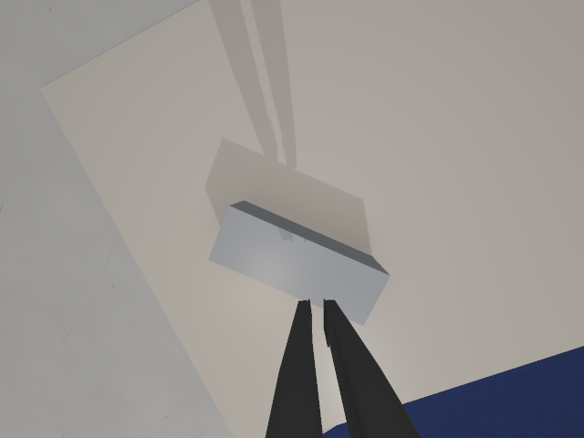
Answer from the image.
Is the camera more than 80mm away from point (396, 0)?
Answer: yes
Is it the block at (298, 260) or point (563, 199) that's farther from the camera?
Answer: Point (563, 199) is more distant.
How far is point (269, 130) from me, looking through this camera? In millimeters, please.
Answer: 184mm.
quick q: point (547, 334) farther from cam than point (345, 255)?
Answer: yes
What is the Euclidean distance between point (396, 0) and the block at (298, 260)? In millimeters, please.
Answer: 197mm or so.
